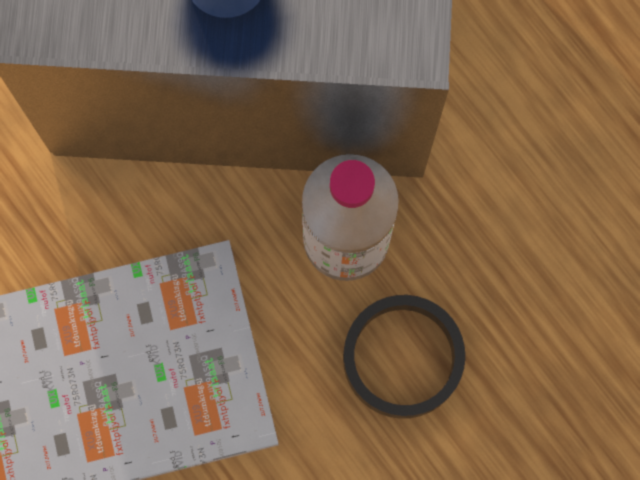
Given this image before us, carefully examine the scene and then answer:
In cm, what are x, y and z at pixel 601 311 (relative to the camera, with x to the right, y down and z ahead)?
(21.8, 5.5, 117.9)

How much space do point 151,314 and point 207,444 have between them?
0.355ft

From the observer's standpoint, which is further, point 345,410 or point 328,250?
point 345,410

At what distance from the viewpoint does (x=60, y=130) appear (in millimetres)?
1126

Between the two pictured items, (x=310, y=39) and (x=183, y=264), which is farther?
(x=183, y=264)

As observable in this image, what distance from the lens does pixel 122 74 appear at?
0.982 meters

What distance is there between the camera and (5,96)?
121.1cm

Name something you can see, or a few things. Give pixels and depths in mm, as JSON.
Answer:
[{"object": "bottle", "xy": [348, 216], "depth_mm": 1031}]

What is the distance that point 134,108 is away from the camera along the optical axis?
1057 millimetres

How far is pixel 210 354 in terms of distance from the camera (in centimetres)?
115.6

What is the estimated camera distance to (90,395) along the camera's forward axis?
1.149 meters

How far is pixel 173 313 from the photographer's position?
116.2 cm

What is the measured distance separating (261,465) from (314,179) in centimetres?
23.8

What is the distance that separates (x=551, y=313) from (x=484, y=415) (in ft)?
0.313

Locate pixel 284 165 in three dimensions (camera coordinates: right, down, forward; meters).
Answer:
(-0.028, -0.058, 1.188)

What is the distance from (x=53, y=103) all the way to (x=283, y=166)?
0.688 ft

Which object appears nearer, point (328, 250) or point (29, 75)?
point (29, 75)

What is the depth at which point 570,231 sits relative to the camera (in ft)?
3.909
